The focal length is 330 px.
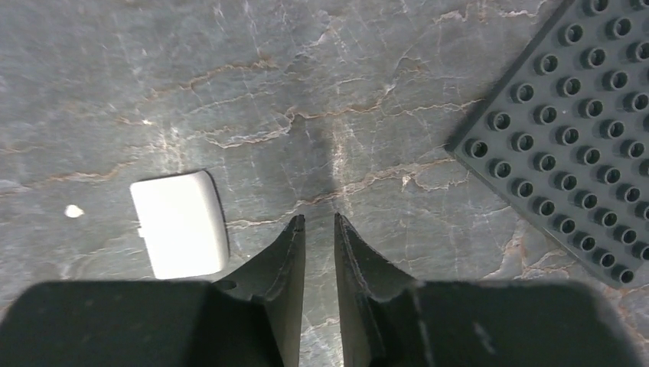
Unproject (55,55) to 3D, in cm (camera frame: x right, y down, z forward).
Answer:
(-11.3, -5.4, 13.8)

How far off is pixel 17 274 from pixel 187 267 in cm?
7.9

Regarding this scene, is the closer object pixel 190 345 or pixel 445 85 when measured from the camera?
pixel 190 345

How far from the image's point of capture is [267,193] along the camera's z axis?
15.9 centimetres

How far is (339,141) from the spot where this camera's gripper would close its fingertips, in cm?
4.0

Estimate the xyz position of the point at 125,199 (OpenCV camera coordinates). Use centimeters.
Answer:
(-9.2, 0.7, 15.3)

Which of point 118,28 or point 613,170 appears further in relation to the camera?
point 613,170

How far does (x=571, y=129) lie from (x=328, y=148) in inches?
4.64

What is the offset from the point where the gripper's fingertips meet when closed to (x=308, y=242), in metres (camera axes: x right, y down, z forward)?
(-0.006, 0.012, 0.017)

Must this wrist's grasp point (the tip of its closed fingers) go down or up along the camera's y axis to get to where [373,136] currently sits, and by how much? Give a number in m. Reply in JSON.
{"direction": "up", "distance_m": 0.040}

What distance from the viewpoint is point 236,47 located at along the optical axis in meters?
0.145

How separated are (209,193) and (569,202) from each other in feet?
0.590

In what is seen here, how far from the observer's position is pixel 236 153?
0.154 metres

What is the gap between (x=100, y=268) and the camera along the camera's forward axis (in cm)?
15.9

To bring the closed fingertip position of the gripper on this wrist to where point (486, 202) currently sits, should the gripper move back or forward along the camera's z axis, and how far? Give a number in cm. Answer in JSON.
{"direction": "forward", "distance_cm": 2.2}

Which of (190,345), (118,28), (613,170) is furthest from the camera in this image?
(613,170)

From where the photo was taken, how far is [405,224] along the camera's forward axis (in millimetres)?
170

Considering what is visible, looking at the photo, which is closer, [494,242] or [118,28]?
[118,28]

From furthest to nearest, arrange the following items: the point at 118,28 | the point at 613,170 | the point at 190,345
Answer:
the point at 613,170 > the point at 118,28 > the point at 190,345

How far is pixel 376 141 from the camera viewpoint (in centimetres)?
15.9

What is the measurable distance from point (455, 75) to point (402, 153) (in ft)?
0.145

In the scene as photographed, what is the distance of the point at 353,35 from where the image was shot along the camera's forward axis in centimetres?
14.8

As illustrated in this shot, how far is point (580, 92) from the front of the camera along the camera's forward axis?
156 mm

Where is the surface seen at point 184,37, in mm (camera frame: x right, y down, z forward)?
(-60, -63, 142)

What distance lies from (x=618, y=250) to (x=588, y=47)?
0.352ft

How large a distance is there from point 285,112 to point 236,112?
0.023 metres

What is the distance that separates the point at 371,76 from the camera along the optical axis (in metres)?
0.153
